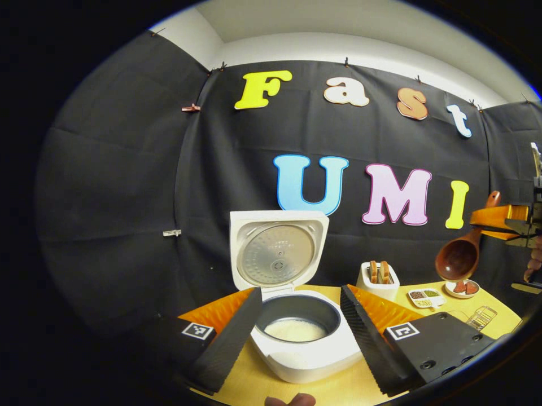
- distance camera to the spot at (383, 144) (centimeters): 69
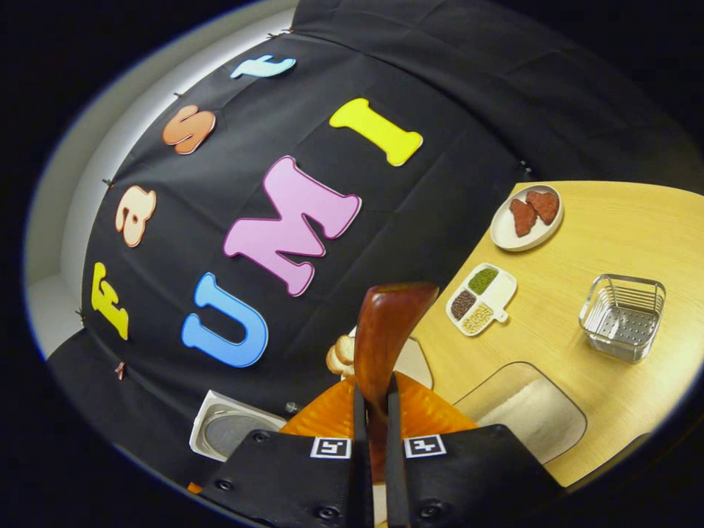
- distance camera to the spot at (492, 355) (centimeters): 33
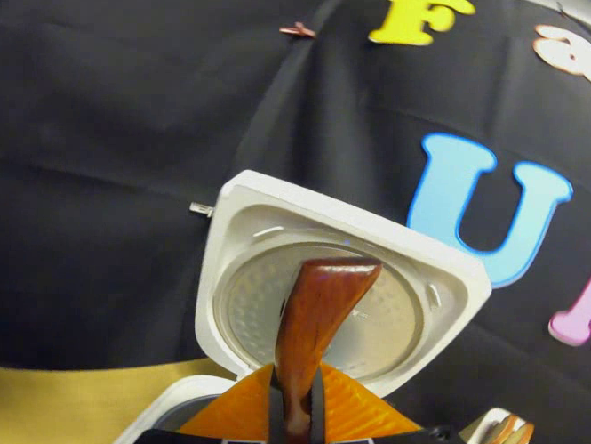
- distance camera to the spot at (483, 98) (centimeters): 46
